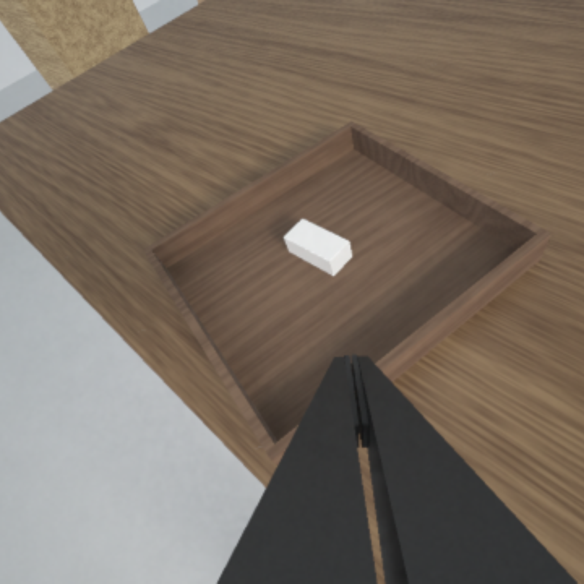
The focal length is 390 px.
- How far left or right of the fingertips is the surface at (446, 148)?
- right: 144 millimetres
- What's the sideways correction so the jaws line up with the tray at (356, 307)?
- right: 24 millimetres
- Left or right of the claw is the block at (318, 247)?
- left
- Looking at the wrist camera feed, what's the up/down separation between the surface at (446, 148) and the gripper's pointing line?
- up: 51 millimetres
